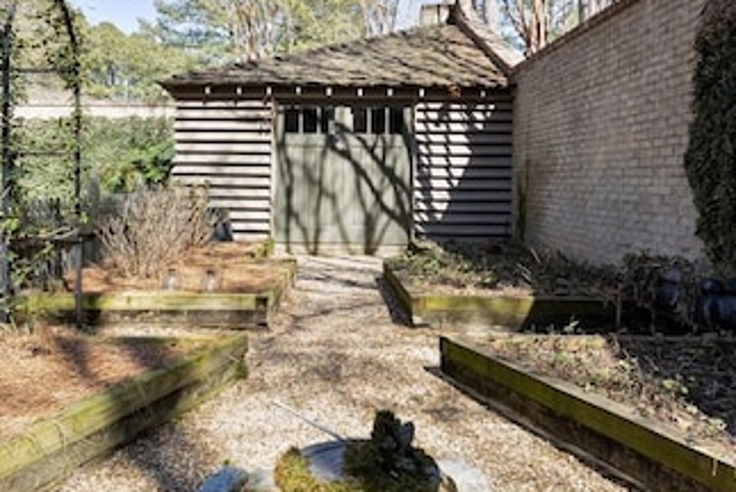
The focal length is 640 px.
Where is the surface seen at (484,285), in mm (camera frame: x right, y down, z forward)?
(1135, 369, 6627)

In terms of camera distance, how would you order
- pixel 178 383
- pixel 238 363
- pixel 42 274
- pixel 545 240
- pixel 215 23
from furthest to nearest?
pixel 215 23 > pixel 545 240 > pixel 42 274 > pixel 238 363 > pixel 178 383

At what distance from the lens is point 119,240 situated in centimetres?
634

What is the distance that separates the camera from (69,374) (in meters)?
3.54

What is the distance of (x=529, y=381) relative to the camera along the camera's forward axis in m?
3.90

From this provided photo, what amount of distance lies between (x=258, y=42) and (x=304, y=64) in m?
12.3

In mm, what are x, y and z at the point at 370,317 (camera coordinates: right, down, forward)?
(-7, 696, 6577)

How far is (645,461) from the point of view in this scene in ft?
10.5

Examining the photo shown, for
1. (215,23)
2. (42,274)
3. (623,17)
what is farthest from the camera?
(215,23)

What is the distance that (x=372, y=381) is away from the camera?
469 cm

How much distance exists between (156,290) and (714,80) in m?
5.01

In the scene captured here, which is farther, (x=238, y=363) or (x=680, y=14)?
(x=680, y=14)

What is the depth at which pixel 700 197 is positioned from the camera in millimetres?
5458

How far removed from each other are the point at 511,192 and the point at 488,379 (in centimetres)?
690

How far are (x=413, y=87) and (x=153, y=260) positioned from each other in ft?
18.4

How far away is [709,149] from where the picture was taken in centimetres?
534

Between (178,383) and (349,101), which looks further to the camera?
(349,101)

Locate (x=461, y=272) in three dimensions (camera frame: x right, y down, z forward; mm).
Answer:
(1024, 264, 7434)

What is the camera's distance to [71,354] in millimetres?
3871

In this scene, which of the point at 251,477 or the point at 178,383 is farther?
the point at 178,383

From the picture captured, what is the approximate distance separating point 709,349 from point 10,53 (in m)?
5.30

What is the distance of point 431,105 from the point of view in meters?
10.6

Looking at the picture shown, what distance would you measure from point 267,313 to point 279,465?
4.36 m
